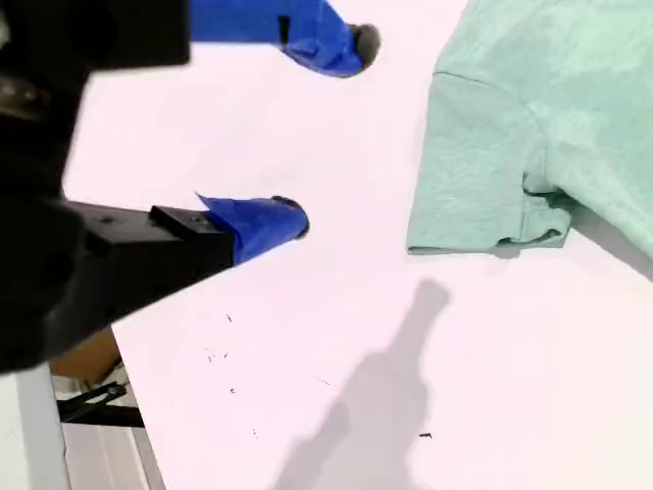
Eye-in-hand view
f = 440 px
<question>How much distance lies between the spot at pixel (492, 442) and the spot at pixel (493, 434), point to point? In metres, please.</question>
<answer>0.003 meters.</answer>
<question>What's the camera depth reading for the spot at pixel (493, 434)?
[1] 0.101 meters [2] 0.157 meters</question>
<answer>2</answer>
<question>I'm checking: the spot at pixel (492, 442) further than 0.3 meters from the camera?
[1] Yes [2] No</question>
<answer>2</answer>
